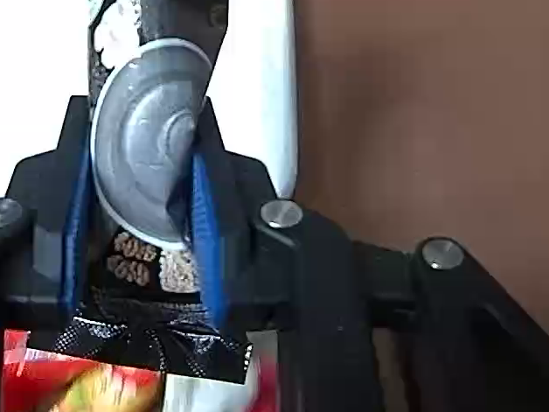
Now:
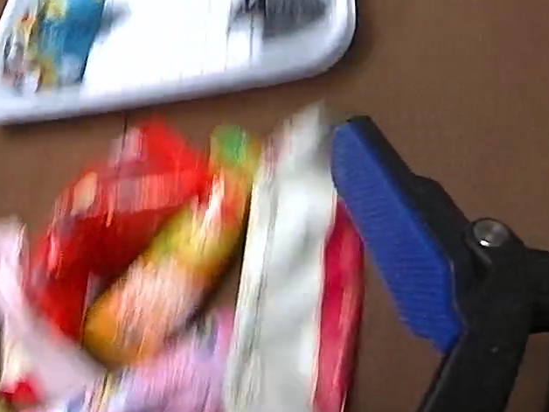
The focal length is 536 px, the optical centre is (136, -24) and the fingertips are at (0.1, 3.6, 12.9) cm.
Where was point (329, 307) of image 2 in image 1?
out of view
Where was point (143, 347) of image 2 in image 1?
out of view
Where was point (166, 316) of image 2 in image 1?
out of view
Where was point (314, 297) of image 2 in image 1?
out of view
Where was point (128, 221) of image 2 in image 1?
[41, 369]
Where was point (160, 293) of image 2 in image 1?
out of view
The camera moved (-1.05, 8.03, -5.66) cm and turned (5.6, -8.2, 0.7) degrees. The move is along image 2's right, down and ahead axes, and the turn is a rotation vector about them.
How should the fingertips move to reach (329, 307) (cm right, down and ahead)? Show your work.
Match in image 1: out of view, so can't triangulate
Depth: about 16.8 cm
Right of the camera: about 7.4 cm
Down from the camera: about 12.8 cm
Offset = (right, down, depth) - fingertips = (7.4, 12.8, 16.8) - (0.1, 3.6, 12.9) = (7.3, 9.2, 3.9) cm
Would the fingertips close on that exact spot? no
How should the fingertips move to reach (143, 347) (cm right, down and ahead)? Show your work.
Match in image 1: out of view, so can't triangulate
Depth: about 20.0 cm
Right of the camera: about 0.3 cm
Down from the camera: about 16.8 cm
Offset = (right, down, depth) - fingertips = (0.3, 16.8, 20.0) - (0.1, 3.6, 12.9) = (0.2, 13.2, 7.1) cm
Would the fingertips close on that exact spot? no
